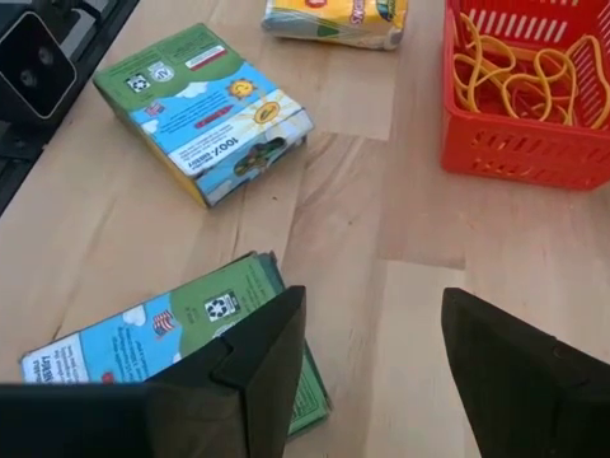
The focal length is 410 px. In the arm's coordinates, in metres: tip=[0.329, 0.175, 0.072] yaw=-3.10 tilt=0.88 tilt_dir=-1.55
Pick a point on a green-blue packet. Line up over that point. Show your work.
Green-blue packet: at (151, 337)
Spot straight below the gripper: (359, 371)
Offset right in the image: about -0.083 m
Offset up in the image: about 0.005 m
Image right, in the arm's axes = (cos(yaw), sin(yaw)) = (cos(-3.10), sin(-3.10)) = (-0.999, -0.042)
Image up, in the arm's axes = (-sin(yaw), cos(yaw)) = (0.042, -0.999)
Move = offset right * image right + offset up * image up = -0.083 * (-0.999, -0.042) + 0.005 * (0.042, -0.999) = (0.083, -0.002) m
New position = tip + move = (0.329, 0.175) + (0.083, -0.002) = (0.412, 0.173) m
Distance to move = sqrt(0.083^2 + (-0.002)^2) = 0.083 m
Lined up before moving (within 0.02 m)? 0.083 >= 0.02, so no
